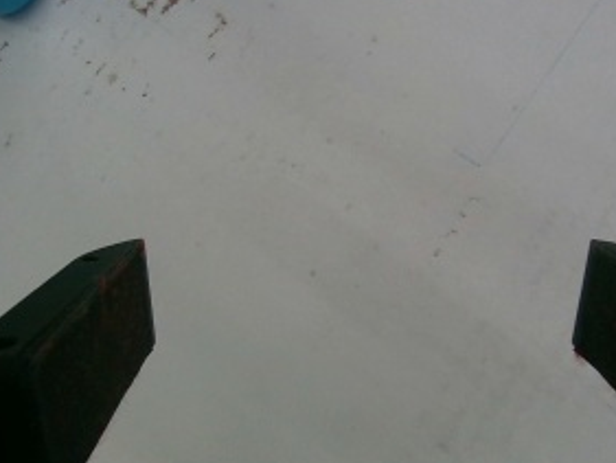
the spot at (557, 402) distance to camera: 22.9 cm
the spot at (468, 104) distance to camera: 27.0 cm
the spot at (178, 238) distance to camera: 28.2 cm
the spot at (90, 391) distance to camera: 7.4 cm
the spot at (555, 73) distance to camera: 26.5 cm
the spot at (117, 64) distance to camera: 31.6 cm
